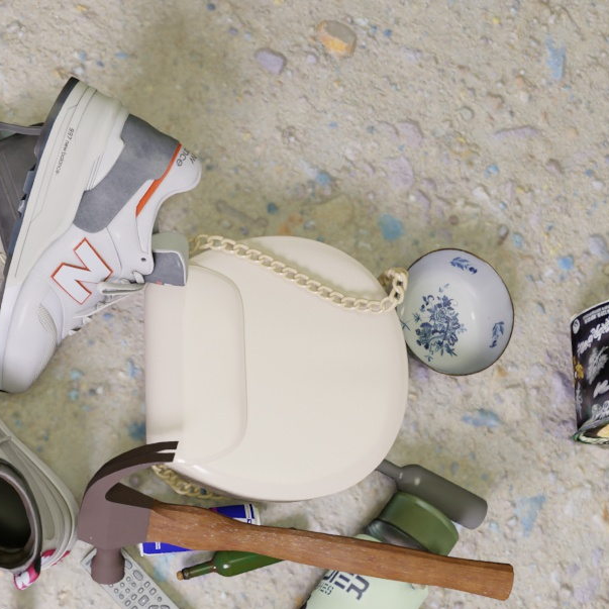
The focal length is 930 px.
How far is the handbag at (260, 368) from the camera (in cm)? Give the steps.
Edge pixels: (275, 236), (275, 502)
Actual span ≈ 21.3 cm
Span in pixels = 502 - 236 = 266 px
Depth = focal length · actual span / span in pixels = 930 · 21.3 / 266 = 74.5 cm
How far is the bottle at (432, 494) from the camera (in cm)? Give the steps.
Edge pixels: (379, 464), (484, 519)
Actual span ≈ 10.1 cm
Span in pixels = √((484 - 379)² + (519 - 464)²) = 119 px
Depth = focal length · actual span / span in pixels = 930 · 10.1 / 119 = 78.9 cm
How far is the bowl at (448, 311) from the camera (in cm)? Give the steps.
Edge pixels: (455, 248), (455, 375)
Actual span ≈ 11.3 cm
Span in pixels = 375 - 248 = 127 px
Depth = focal length · actual span / span in pixels = 930 · 11.3 / 127 = 82.7 cm
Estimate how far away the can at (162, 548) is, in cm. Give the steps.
Edge pixels: (140, 551), (257, 508)
Actual span ≈ 9.8 cm
Span in pixels = √((257 - 140)² + (551 - 508)²) = 125 px
Depth = focal length · actual span / span in pixels = 930 · 9.8 / 125 = 72.9 cm
